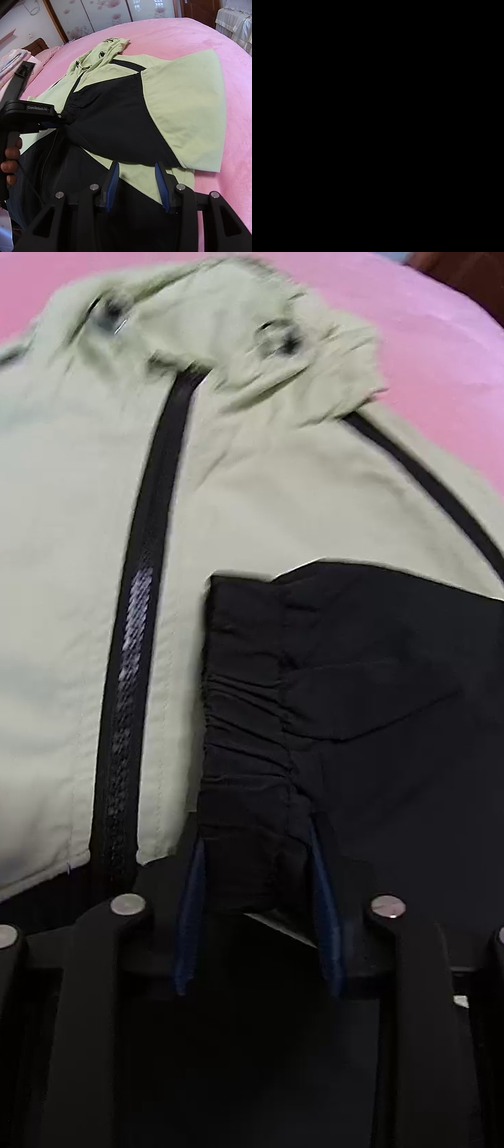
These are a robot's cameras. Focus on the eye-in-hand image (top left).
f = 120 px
<question>does the surface at <161, 133> sit closer to the lens than the surface at <85, 152> does
Yes or no?</question>
<answer>yes</answer>
<question>What's the range from the camera to the surface at <127, 212>? A rough figure will do.</question>
<answer>111 mm from the camera.</answer>
<question>From where the camera sits, does the surface at <191, 199> lie nearer than the surface at <165, 126>? Yes or no?</question>
<answer>yes</answer>
<question>Seen from the camera, which is farther off, the surface at <171, 190> or the surface at <52, 112>?</question>
<answer>I think the surface at <52, 112>.</answer>
<question>Estimate the distance that separates the surface at <85, 152> and the surface at <171, 190>. A rough figure will do.</question>
<answer>Best guess: 142 mm.</answer>
